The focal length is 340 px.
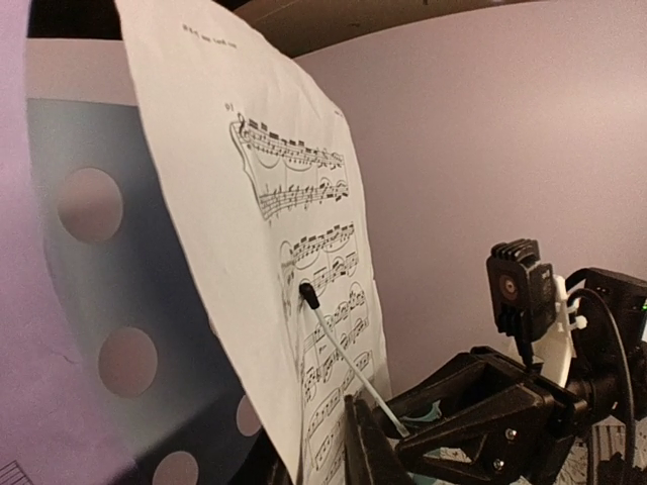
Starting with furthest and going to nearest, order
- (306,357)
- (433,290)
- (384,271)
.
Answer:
(384,271) > (433,290) > (306,357)

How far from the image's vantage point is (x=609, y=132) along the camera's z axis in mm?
446

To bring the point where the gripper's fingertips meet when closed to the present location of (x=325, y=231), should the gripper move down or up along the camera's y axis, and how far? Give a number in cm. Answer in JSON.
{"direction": "up", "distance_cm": 5.5}

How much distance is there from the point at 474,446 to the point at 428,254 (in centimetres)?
58.6

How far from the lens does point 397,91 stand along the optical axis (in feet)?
2.156

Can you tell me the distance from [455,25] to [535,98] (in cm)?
21.0

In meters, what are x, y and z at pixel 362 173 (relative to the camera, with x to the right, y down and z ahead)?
(0.093, -0.143, 0.752)

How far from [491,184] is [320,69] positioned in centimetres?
45.8

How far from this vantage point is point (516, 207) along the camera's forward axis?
0.585 m

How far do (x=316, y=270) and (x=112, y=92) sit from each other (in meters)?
0.525

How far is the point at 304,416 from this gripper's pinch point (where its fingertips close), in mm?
55

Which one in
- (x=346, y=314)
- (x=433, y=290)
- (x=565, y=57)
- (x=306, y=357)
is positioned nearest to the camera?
(x=306, y=357)

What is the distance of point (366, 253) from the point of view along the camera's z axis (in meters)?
0.236

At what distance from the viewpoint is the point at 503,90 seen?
541 mm

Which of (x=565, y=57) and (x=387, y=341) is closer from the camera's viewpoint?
(x=565, y=57)

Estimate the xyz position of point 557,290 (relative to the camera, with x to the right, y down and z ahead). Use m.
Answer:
(0.131, 0.029, 0.159)

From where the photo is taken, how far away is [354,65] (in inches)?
27.23

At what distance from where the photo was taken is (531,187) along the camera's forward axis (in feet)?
1.835

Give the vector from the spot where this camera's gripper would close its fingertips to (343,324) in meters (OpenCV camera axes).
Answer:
(0.013, -0.002, 0.098)

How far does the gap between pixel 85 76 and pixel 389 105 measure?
581 millimetres

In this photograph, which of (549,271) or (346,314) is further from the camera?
(346,314)

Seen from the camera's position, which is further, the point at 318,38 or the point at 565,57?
the point at 318,38

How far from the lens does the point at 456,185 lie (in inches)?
25.31

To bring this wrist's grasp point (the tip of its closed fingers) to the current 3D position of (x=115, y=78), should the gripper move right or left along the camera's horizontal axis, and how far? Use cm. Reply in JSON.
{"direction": "left", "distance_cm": 34.9}

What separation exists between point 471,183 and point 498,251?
19.55 inches

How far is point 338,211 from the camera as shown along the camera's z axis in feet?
0.655

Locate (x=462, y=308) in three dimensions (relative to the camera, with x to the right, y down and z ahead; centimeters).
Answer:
(30.8, 15.3, 69.5)
